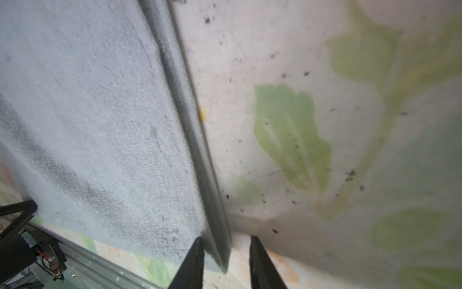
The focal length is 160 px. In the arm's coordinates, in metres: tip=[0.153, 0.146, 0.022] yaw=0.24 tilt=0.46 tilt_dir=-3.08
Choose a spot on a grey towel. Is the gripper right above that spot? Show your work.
Grey towel: at (101, 139)
Going straight down, the gripper lands at: (232, 231)
Gap right in the image: about -0.092 m
Gap up in the image: about 0.048 m
Image right, in the arm's axes = (cos(yaw), sin(yaw)) = (cos(0.24), sin(0.24)) = (0.971, 0.238)
Image up, in the arm's axes = (-sin(yaw), cos(yaw)) = (-0.238, 0.971)
Move = gap right * image right + gap up * image up = -0.092 * (0.971, 0.238) + 0.048 * (-0.238, 0.971) = (-0.101, 0.025) m
New position = tip + move = (0.153, 0.146) + (-0.101, 0.025) = (0.052, 0.171) m
Length of the move = sqrt((-0.101)^2 + 0.025^2) = 0.104 m
Lined up (within 0.02 m)? 0.104 >= 0.02, so no
